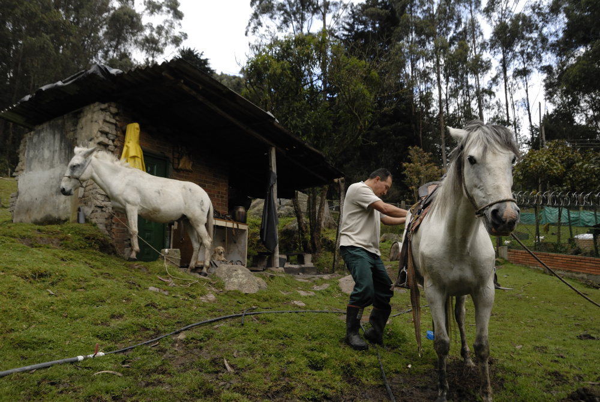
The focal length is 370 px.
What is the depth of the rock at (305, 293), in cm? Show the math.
Opposite edges: (297, 292), (315, 294)
Actual span ≈ 34.0 cm
Span in the image = √((315 - 297)² + (294 - 292)²) = 18 px
Depth = focal length · actual span / span in the image = 370 · 34.0 / 18 = 698.9 cm
